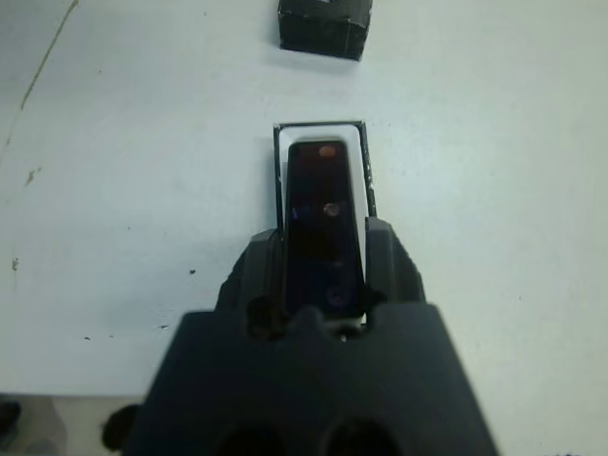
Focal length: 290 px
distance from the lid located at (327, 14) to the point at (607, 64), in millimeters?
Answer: 218 millimeters
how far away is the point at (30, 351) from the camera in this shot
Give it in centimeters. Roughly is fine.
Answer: 14 centimeters
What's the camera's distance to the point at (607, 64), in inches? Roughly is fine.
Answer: 8 inches
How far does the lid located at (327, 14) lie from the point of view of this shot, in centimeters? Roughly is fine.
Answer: 17 centimeters
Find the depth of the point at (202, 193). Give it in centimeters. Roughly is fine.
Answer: 17 centimeters
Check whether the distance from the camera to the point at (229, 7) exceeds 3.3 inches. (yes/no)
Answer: Yes
